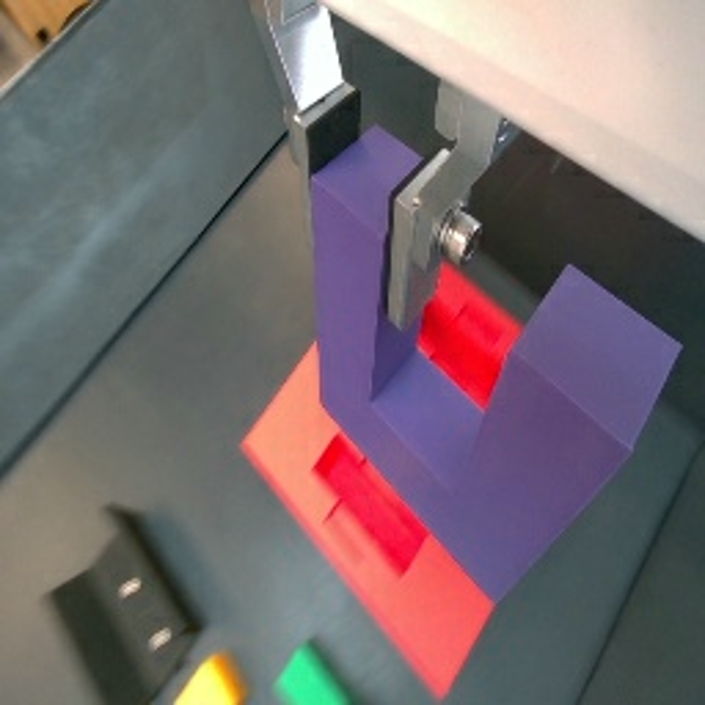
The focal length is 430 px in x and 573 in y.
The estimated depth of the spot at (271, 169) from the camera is 0.565 m.
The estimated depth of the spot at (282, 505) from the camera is 0.433 m.
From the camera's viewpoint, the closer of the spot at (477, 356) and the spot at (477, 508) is the spot at (477, 508).
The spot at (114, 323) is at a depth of 0.509 m.
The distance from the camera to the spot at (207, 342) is 0.500 m.
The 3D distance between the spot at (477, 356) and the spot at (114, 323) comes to 0.416 m.
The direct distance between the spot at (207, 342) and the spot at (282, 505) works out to 0.171 m.
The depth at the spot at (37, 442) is 0.488 m.
